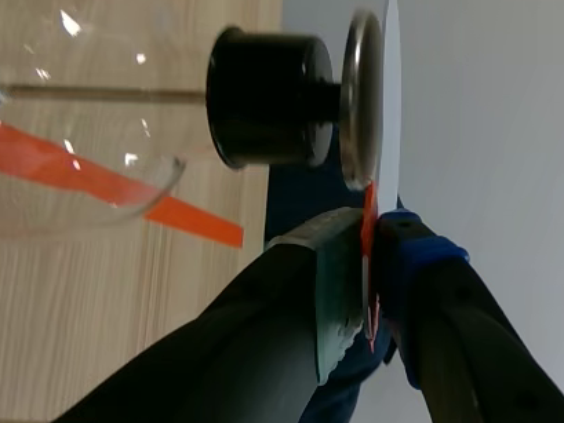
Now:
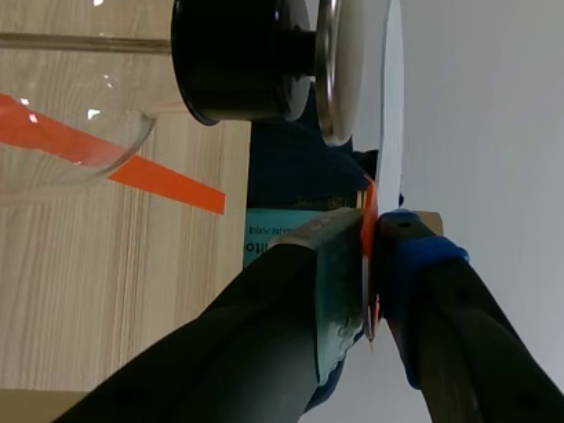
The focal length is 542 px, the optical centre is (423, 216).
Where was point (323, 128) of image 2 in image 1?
[345, 173]
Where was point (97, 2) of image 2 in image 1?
[140, 58]
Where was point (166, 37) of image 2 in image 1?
[200, 89]
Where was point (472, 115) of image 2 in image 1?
[485, 152]
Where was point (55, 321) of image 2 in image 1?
[81, 355]
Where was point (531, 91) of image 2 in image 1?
[543, 129]
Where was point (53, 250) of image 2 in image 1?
[81, 285]
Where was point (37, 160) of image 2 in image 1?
[71, 200]
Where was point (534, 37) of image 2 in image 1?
[545, 76]
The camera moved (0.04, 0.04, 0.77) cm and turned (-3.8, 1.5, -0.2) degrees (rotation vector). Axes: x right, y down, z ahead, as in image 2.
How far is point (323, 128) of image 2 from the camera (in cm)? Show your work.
Match in image 1: (345, 173)
Lens distortion: small
With the camera's turn undone = (345, 173) rotated by (3.8, -1.5, 0.2) degrees = (330, 136)
Disparity in y = 136 − 128 = 8 px, too small to triangulate
Estimated depth ≈ 13.2 cm
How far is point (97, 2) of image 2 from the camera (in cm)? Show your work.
Match in image 1: (140, 58)
Lens distortion: too large to triangulate
Estimated depth ≈ 13.0 cm
